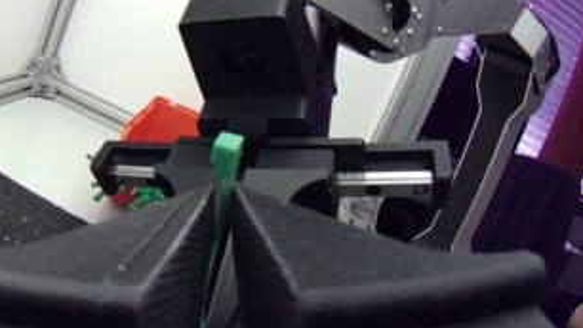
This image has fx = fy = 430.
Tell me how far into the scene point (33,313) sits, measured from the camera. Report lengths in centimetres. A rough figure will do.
4 centimetres.

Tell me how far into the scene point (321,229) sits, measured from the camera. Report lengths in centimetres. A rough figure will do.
7 centimetres.

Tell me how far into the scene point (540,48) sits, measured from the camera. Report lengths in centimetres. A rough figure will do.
40 centimetres.

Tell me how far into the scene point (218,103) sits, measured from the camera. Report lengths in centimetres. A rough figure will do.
18 centimetres.

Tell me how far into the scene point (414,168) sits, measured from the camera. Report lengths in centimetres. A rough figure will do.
17 centimetres.

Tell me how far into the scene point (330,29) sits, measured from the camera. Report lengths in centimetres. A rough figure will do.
26 centimetres.

